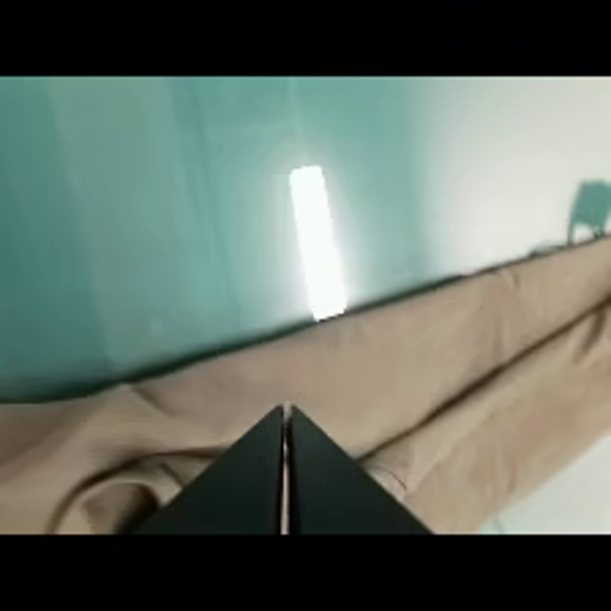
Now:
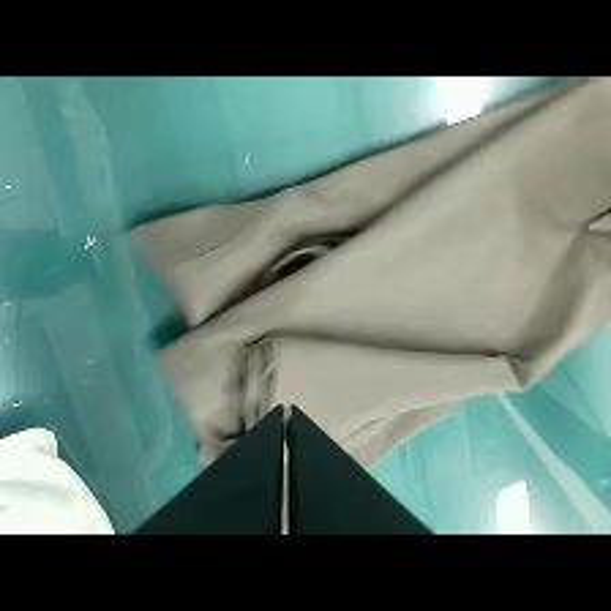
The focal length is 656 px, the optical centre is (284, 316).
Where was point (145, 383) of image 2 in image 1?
out of view
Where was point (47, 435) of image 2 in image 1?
out of view
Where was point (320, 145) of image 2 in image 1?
[241, 309]
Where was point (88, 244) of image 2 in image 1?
out of view
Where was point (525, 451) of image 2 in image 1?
out of view
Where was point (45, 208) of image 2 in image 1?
out of view
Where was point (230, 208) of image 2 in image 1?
[135, 389]
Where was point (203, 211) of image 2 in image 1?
[101, 395]
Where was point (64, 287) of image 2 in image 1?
out of view
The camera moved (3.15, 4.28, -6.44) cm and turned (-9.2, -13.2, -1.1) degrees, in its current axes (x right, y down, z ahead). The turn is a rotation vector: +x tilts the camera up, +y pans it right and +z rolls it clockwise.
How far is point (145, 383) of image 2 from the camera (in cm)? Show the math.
In image 1: out of view, so can't triangulate
Estimated depth ~ 36.3 cm
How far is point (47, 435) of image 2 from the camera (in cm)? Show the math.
In image 1: out of view, so can't triangulate
Estimated depth ~ 33.6 cm
